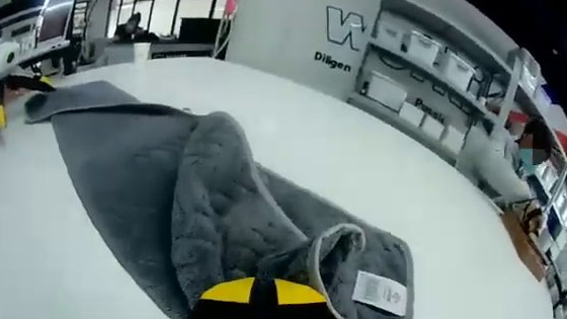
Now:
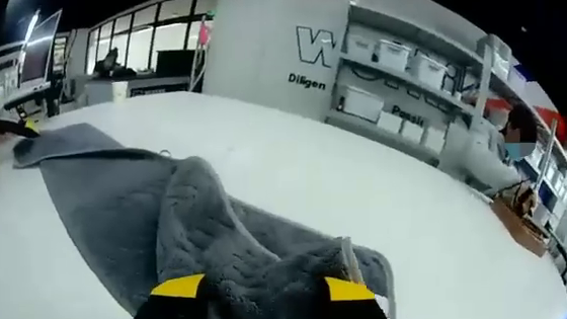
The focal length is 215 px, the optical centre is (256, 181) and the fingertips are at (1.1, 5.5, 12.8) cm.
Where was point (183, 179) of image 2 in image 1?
[206, 135]
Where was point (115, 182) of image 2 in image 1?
[130, 138]
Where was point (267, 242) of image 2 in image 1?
[291, 213]
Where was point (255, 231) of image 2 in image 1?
[279, 199]
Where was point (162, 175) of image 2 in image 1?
[182, 132]
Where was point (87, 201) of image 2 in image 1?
[99, 156]
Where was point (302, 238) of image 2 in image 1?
[326, 213]
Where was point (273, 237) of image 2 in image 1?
[297, 209]
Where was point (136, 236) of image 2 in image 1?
[149, 194]
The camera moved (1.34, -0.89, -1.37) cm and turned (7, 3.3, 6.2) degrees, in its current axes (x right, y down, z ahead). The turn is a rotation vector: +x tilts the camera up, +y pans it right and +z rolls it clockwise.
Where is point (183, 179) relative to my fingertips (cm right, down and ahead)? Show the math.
In image 1: (206, 135)
Lens distortion: small
Corrected for the turn = (206, 135) rotated by (-7, -3.3, -6.2) degrees = (190, 168)
Disparity in y = 168 - 179 = -11 px
Pixels from centre = 168 - 181 = -13 px
Depth = (focal length * move down - pixels from centre * move ahead) / disparity = (215 * (-0.89) - (-13) * (-1.37)) / (-11) = (-191.35 - 17.81) / (-11) = -209.16 / (-11) = 19.0 cm
Right of the camera ~ -6.7 cm
Down from the camera ~ -0.2 cm
From the fingertips = (right, down, depth) - fingertips = (-6.7, -0.2, 19.0) - (1.1, 5.5, 12.8) = (-7.8, -5.7, 6.2) cm
Between the fingers? no
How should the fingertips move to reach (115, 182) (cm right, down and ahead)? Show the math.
In image 1: (130, 138)
Lens distortion: too large to triangulate
Depth by eye ~ 23.3 cm
Right of the camera ~ -18.0 cm
Down from the camera ~ 0.1 cm
From the fingertips = (right, down, depth) - fingertips = (-18.0, 0.1, 23.3) - (1.1, 5.5, 12.8) = (-19.1, -5.4, 10.5) cm
Between the fingers? no
